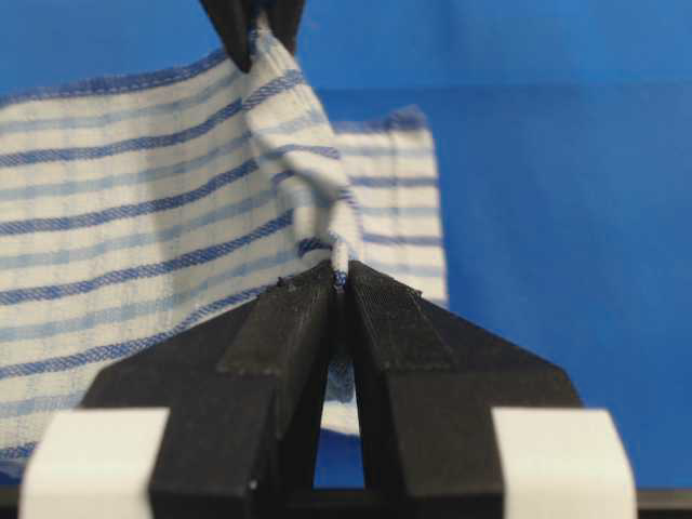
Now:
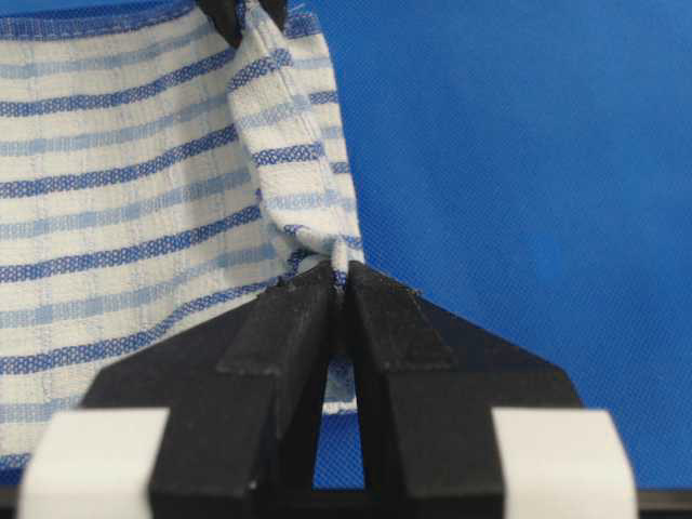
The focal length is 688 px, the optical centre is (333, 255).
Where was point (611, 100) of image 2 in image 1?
[666, 198]
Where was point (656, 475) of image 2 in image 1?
out of view
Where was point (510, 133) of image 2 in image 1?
[581, 219]
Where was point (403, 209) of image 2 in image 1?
[489, 276]
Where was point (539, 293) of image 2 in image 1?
[599, 356]
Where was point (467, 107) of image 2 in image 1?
[545, 195]
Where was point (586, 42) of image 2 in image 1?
[647, 147]
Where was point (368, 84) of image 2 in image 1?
[464, 169]
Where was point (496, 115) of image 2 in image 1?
[569, 203]
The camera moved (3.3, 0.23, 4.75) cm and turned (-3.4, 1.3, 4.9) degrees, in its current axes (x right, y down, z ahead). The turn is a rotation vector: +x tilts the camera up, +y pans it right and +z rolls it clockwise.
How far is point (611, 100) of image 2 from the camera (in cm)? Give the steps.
Match in image 1: (666, 198)
Lens distortion: small
Corrected for the turn = (666, 198) rotated by (3.4, -1.3, -4.9) degrees = (642, 130)
Shift in x = 642 − 611 = 31 px
Pixels from centre = 642 − 333 = 309 px
Depth = (focal length × move right − pixels from centre × move ahead) / shift = (688 × 3.3 − 309 × 4.75) / 31 = (2270.4 − 1467.75) / 31 = 802.65 / 31 = 25.9 cm
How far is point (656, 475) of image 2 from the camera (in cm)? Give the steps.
Match in image 1: out of view, so can't triangulate
Estimated depth ≈ 20.5 cm
